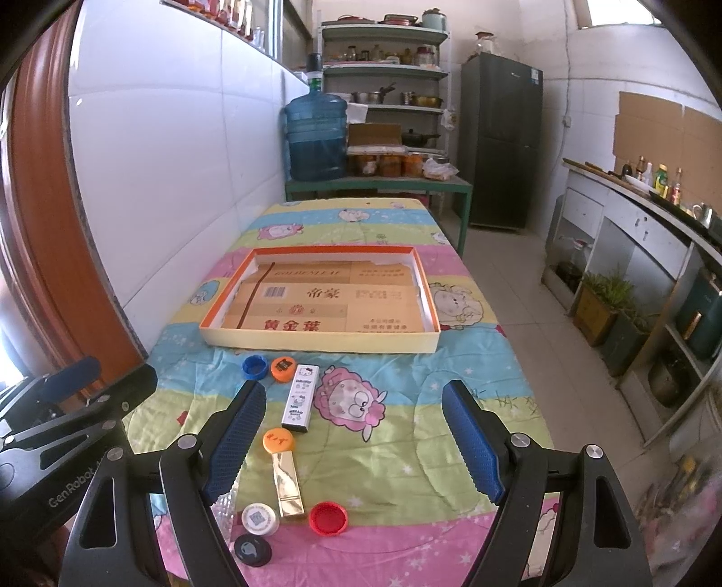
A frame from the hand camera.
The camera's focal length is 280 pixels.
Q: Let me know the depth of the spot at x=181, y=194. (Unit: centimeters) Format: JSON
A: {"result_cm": 39.9}
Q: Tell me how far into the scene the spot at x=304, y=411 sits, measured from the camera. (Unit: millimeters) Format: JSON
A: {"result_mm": 253}
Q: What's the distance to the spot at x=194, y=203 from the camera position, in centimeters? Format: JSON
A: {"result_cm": 44.5}
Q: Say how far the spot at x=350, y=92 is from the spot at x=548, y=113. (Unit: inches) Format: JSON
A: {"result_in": 66.2}
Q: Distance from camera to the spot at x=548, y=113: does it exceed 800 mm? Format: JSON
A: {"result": true}
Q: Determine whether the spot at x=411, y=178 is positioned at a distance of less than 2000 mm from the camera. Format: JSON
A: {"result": true}
